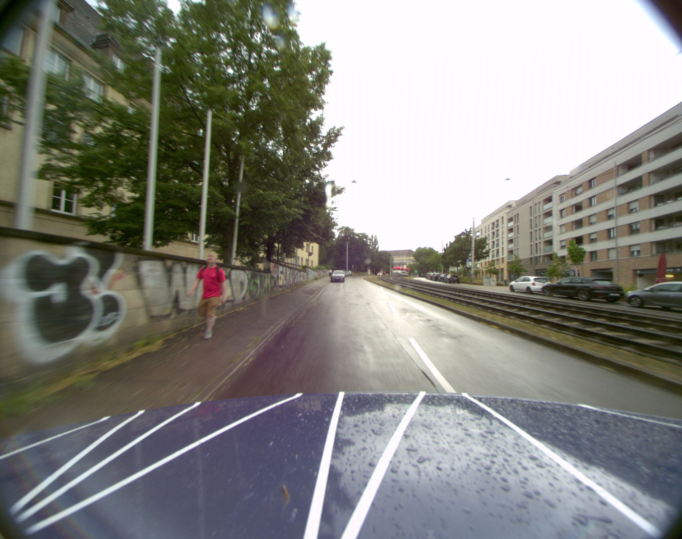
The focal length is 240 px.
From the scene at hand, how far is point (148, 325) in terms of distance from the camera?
14.5ft

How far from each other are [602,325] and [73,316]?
42.5 ft

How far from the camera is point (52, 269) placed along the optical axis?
9.57 feet

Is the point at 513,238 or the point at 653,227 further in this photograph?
the point at 513,238

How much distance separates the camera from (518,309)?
33.2 ft

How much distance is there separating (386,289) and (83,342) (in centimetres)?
1934

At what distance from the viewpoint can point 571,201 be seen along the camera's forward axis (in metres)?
41.8

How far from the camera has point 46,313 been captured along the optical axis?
288 centimetres

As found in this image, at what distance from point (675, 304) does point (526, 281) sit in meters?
10.0

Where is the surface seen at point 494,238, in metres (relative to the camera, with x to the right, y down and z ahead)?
(46.47, -10.23, 73.37)

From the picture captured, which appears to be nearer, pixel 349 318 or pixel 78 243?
pixel 349 318

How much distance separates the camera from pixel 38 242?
524 inches

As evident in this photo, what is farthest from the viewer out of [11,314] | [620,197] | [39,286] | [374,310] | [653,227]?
[620,197]

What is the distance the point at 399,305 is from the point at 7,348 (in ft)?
35.1

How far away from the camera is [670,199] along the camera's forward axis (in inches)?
1137

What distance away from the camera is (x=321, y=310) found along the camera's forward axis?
10036 millimetres

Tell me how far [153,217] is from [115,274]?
21.1ft

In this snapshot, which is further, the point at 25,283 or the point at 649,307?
the point at 649,307

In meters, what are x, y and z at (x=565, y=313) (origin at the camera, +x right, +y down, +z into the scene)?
(9.18, 1.70, 9.84)

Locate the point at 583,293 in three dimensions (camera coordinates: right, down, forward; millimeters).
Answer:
(15691, 1392, 15583)

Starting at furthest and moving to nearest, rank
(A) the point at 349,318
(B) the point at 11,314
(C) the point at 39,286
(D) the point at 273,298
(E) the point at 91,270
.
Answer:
1. (D) the point at 273,298
2. (A) the point at 349,318
3. (E) the point at 91,270
4. (C) the point at 39,286
5. (B) the point at 11,314

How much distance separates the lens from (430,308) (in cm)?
1074

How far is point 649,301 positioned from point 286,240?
20.9 meters
